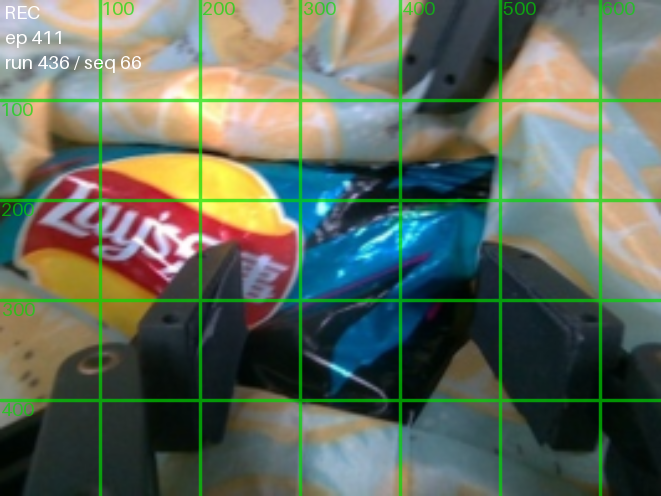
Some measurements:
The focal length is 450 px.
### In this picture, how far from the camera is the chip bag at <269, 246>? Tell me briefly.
It's about 4.4 in away.

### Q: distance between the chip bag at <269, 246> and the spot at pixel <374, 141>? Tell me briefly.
Approximately 1.6 in.

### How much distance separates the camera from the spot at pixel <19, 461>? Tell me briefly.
About 2.3 in.

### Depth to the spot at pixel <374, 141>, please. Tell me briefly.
It's 4.8 in away.

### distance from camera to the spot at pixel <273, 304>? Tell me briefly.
Somewhere near 4.0 in.

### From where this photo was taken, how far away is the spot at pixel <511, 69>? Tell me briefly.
It's about 4.6 in away.

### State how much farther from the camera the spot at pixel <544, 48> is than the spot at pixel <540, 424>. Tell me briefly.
That's about 1.8 in.

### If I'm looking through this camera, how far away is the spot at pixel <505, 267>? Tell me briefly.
Maybe 3.2 in.

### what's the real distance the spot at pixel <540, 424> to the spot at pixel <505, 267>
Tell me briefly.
1.0 in or so.

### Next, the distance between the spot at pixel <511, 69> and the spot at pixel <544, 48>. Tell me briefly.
Roughly 0.4 in in a straight line.

